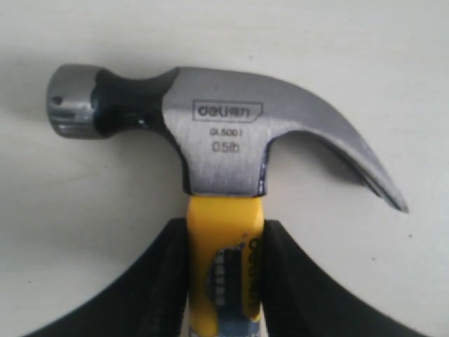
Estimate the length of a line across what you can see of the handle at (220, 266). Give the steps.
Physical size ~ 1.9 cm
Opposite edges: (190, 266), (259, 266)
Size in pixels = 259 - 190 = 69 px
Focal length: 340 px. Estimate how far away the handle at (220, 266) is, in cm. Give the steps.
Depth = focal length * physical size / size in pixels = 340 * 1.9 / 69 = 9.4 cm
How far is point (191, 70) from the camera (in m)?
0.089
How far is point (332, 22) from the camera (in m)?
0.119
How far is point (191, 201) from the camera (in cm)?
9.3
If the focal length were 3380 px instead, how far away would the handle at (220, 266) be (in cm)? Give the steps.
Depth = focal length * physical size / size in pixels = 3380 * 1.9 / 69 = 93.1 cm
